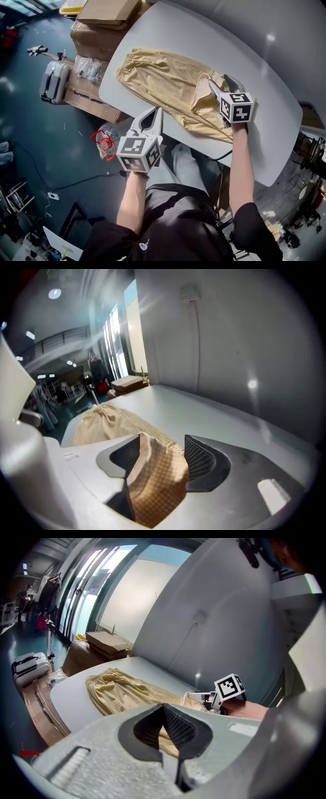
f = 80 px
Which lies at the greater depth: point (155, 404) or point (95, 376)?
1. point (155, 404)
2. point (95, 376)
2.
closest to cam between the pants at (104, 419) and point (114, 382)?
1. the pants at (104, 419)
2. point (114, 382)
1.
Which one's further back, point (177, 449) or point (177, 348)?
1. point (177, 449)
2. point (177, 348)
2.
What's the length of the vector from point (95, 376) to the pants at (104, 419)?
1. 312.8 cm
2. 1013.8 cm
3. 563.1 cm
1.
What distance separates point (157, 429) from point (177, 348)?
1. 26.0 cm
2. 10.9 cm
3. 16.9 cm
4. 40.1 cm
4.
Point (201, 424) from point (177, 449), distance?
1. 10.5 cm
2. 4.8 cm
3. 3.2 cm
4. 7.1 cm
1.
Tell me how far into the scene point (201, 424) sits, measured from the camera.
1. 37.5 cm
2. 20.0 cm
2.
